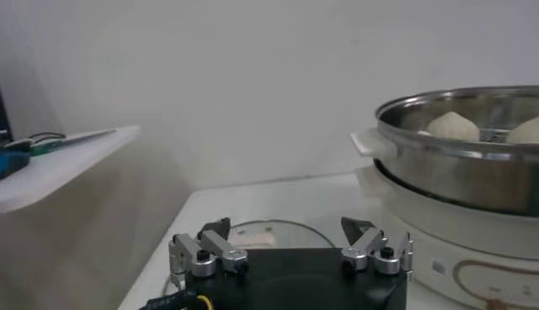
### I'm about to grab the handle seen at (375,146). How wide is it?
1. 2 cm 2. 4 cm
2

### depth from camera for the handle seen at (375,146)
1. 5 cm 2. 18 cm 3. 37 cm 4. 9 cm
3

